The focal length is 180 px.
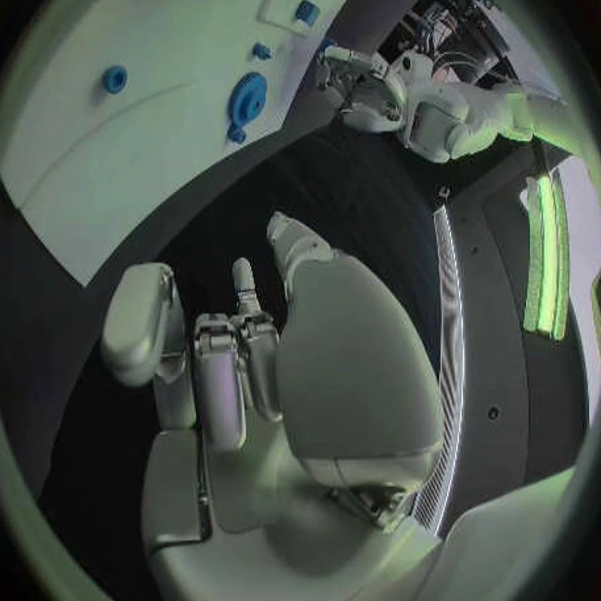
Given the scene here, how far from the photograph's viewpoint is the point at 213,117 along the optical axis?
0.470ft

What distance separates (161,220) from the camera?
0.606 ft

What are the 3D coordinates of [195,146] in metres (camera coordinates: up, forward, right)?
(0.142, 0.151, -0.120)

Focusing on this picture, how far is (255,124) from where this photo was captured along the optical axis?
224 mm

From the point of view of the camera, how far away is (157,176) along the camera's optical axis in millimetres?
127

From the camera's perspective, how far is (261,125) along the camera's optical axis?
238 mm

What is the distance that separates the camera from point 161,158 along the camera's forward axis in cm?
11.8

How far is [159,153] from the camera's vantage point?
112mm

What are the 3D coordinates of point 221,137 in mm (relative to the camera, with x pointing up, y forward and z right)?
(173, 180, -102)

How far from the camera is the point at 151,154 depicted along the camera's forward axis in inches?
4.10

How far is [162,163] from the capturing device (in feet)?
0.405

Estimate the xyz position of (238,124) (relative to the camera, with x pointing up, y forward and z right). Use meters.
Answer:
(0.180, 0.173, -0.077)
